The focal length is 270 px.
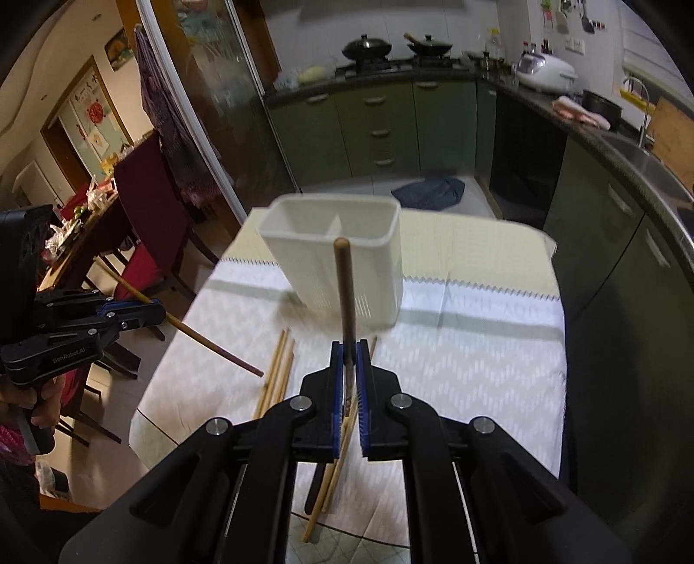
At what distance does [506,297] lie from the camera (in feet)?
1.068

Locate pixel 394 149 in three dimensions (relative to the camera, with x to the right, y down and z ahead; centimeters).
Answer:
(32.5, -89.2, 155.8)

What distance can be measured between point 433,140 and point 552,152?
0.944m

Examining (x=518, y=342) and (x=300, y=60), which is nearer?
(x=518, y=342)

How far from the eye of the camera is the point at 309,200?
0.283 m

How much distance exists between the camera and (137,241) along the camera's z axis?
7.166ft

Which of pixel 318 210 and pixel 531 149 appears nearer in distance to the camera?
pixel 318 210

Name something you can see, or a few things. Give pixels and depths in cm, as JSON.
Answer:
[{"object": "table", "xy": [477, 369], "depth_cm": 28.0}]

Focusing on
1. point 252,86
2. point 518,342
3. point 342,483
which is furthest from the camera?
point 252,86

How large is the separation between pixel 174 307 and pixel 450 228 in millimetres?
1701

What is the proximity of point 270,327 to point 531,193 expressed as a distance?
1168 millimetres

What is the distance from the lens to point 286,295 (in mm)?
413

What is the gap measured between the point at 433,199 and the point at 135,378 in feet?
7.365

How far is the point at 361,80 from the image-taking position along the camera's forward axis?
1183mm

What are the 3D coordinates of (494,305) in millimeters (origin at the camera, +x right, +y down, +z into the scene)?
(204, 25, 325)

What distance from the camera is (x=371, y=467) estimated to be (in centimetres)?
24.1

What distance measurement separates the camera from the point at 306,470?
0.826 ft

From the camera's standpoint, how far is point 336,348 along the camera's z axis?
0.417ft
